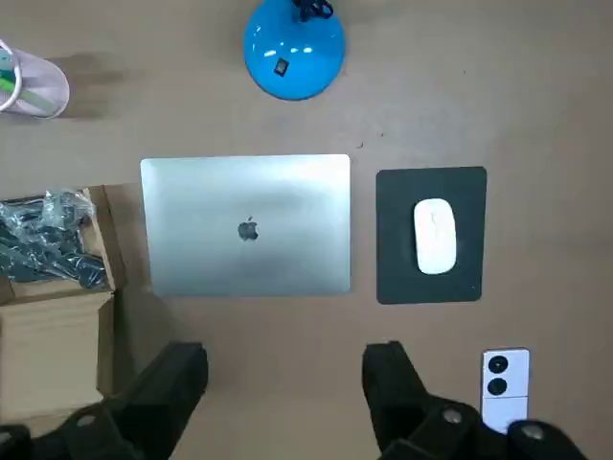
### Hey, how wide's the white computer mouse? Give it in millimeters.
Approx. 56 mm

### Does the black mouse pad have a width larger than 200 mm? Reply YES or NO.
NO

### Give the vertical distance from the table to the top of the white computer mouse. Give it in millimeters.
Approx. 25 mm

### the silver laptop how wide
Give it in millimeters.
Approx. 209 mm

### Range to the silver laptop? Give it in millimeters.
Approx. 553 mm

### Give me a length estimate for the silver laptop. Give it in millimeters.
Approx. 305 mm

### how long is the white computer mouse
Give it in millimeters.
Approx. 113 mm

